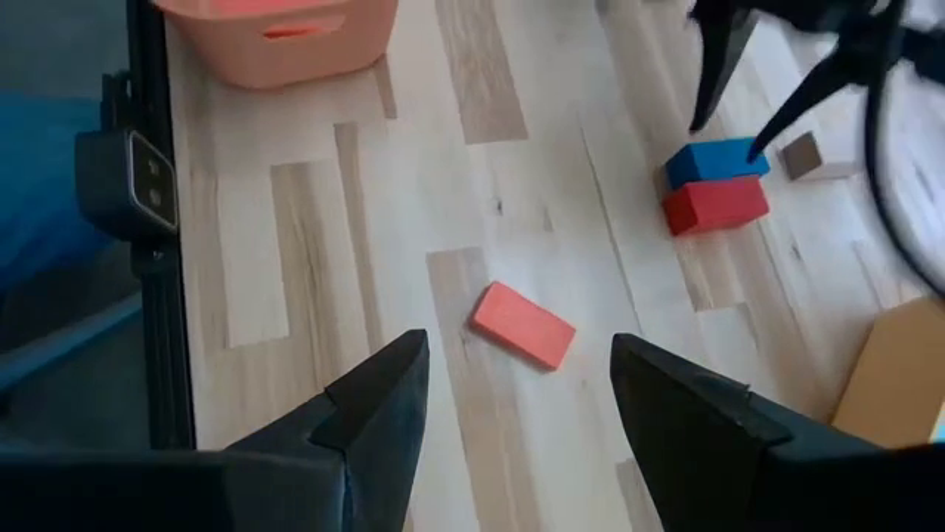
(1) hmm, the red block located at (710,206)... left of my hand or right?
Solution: right
